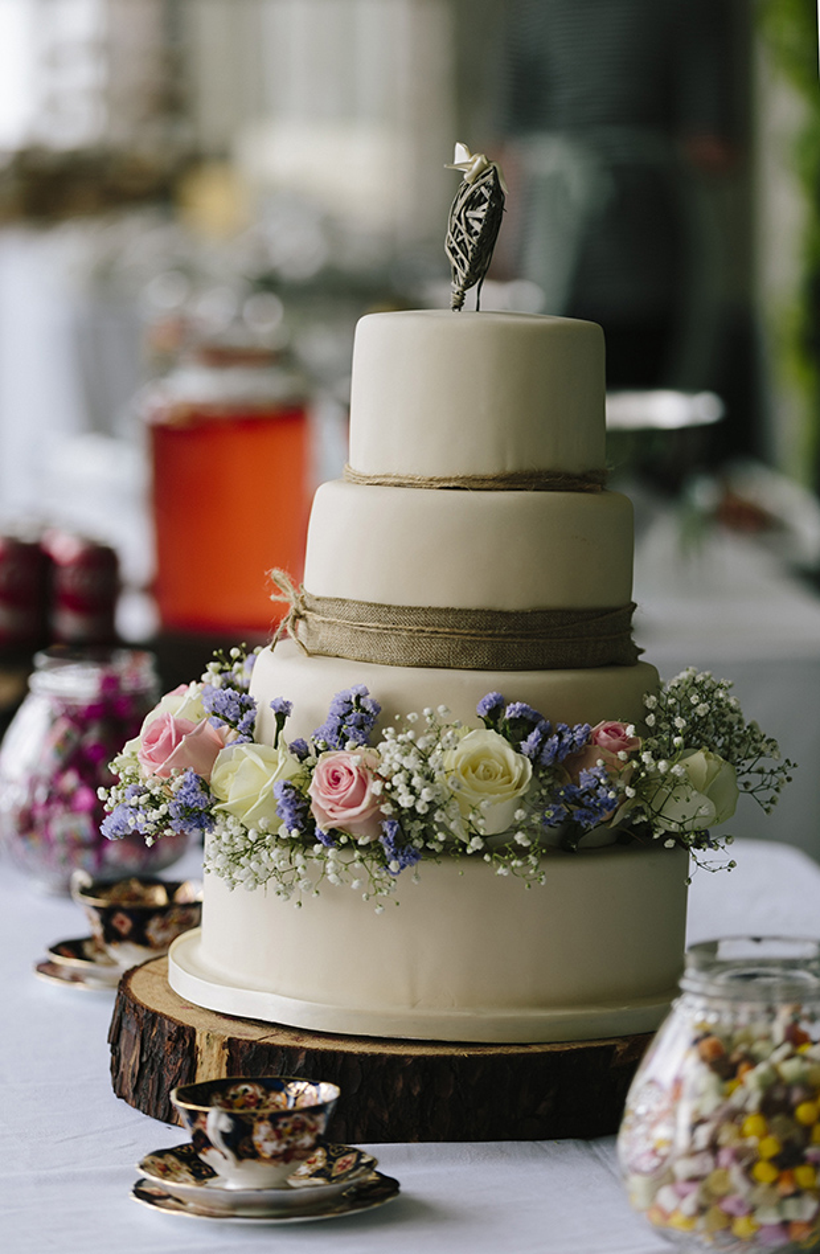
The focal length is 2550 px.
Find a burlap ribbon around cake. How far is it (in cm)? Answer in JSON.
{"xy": [456, 634], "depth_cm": 144.9}
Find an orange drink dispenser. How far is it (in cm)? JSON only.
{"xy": [228, 487], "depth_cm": 274.9}
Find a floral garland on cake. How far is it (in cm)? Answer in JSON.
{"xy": [429, 781], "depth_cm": 138.4}
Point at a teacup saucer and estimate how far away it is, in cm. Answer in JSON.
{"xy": [300, 1213], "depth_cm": 129.7}
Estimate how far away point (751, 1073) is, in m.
1.20
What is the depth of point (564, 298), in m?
3.58
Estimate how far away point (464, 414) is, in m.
1.46
